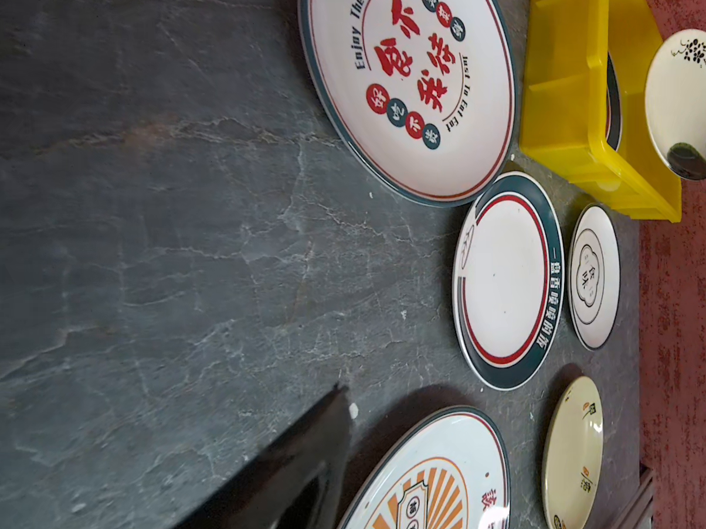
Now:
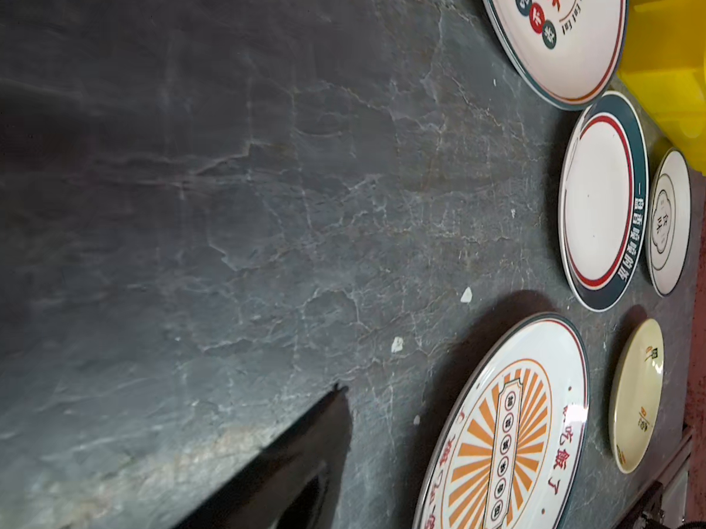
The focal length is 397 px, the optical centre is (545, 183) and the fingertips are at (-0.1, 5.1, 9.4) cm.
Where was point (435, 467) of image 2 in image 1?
out of view
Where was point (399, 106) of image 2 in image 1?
[254, 248]
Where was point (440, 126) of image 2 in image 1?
[306, 254]
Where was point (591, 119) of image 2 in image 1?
[489, 202]
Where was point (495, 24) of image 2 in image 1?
[352, 149]
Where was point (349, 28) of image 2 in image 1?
[188, 190]
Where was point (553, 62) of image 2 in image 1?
[436, 162]
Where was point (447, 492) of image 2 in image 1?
out of view
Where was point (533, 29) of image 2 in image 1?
[412, 136]
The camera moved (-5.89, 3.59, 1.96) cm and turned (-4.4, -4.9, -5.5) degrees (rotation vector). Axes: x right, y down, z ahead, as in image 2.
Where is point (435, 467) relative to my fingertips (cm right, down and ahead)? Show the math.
Same point in image 1: out of view, so can't triangulate
Depth by eye ~ 19.5 cm
Right of the camera ~ -5.4 cm
Down from the camera ~ 13.1 cm
Offset = (right, down, depth) - fingertips = (-5.4, 13.1, 19.5) - (-0.1, 5.1, 9.4) = (-5.3, 8.0, 10.1) cm
Between the fingers? no
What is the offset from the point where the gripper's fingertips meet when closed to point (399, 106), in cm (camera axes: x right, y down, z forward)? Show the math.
Same point in image 1: (254, 248)
Lens distortion: small
With the camera's turn undone = (254, 248) rotated by (4.4, 4.9, 5.5) degrees = (302, 190)
Parallax in x = 302 - 399 = -97 px
Pixels from centre = 302 - 545 = -243 px
Depth = (focal length * move right - pixels from centre * move ahead) / parallax = (397 * (-5.89) - (-243) * 1.96) / (-97) = (-2338.33 - (-476.28)) / (-97) = -1862.05 / (-97) = 19.2 cm
Right of the camera ~ -7.1 cm
Down from the camera ~ -3.5 cm
Offset = (right, down, depth) - fingertips = (-7.1, -3.5, 19.2) - (-0.1, 5.1, 9.4) = (-7.0, -8.6, 9.8) cm
Between the fingers? no
